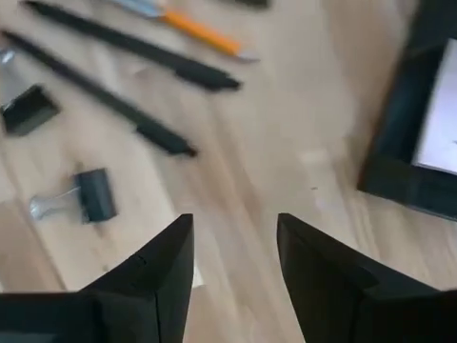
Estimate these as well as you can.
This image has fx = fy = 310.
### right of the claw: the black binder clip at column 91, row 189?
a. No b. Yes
a. No

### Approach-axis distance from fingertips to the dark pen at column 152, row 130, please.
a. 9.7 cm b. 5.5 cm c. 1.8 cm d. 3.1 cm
a. 9.7 cm

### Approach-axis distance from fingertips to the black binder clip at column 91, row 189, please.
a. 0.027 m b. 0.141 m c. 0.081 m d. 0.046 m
c. 0.081 m

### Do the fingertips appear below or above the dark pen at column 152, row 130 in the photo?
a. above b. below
b. below

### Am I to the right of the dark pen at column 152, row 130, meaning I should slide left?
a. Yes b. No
a. Yes

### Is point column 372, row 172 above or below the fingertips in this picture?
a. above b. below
a. above

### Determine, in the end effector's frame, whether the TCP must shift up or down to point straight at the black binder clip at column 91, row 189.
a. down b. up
a. down

